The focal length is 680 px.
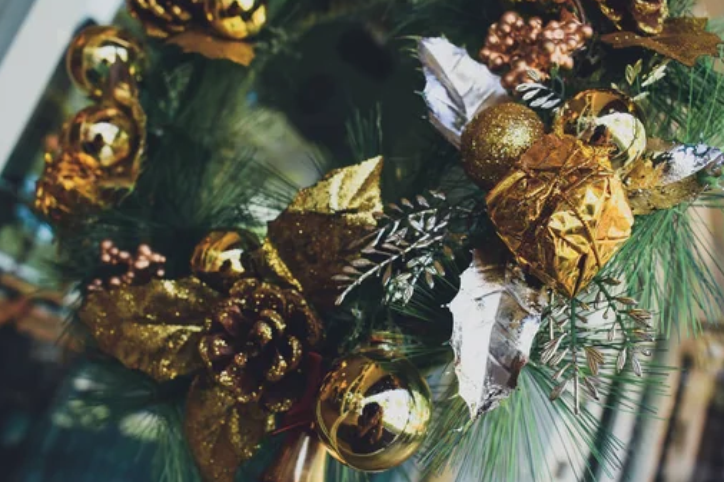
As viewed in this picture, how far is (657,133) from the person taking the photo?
16.1 inches

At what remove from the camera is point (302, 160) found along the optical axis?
57cm

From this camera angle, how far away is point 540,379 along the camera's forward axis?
37 cm

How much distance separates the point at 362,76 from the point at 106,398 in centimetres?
32

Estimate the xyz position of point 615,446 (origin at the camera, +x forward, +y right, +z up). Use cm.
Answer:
(38, 14, -11)

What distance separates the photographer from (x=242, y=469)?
452 mm

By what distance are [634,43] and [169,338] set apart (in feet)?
1.02

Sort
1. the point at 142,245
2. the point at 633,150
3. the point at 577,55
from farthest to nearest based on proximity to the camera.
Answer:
1. the point at 142,245
2. the point at 577,55
3. the point at 633,150

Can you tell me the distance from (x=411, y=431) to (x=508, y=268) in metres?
0.09

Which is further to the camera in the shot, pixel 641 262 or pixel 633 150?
pixel 641 262

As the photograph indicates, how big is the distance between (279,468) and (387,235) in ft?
0.46

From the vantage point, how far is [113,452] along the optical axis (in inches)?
24.9

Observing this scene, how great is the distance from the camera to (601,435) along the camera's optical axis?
38 cm

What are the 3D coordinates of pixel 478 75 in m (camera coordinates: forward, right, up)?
(0.37, 0.06, 0.09)

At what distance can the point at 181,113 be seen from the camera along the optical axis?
53cm

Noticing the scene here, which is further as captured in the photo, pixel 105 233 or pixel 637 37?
pixel 105 233

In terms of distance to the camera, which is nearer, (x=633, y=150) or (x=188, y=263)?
(x=633, y=150)

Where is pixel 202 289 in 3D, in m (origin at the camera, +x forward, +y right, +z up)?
(0.43, -0.10, -0.03)

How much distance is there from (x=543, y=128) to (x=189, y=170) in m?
0.29

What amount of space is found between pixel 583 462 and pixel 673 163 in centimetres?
21

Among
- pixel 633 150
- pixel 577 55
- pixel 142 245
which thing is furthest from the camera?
pixel 142 245

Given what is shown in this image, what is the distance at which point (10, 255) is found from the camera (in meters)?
0.64

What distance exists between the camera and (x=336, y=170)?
14.7 inches
